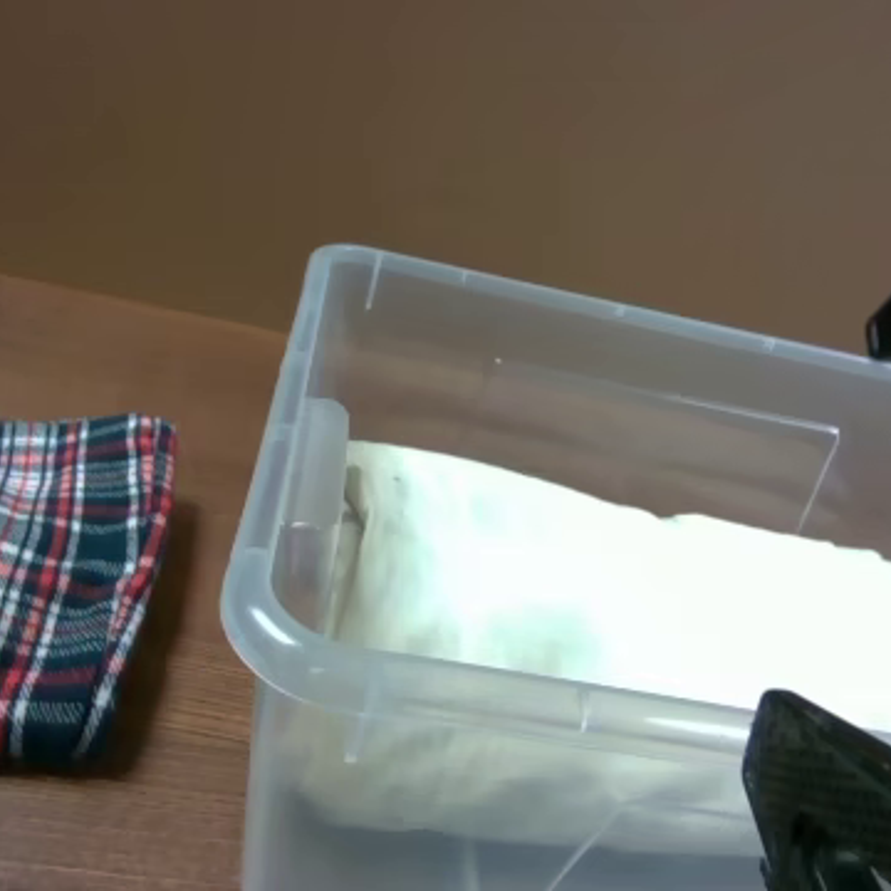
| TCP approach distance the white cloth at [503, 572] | 7.6 inches |
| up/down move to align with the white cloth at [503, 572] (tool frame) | 4.4 inches down |
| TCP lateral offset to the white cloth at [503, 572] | 2.2 inches to the right |
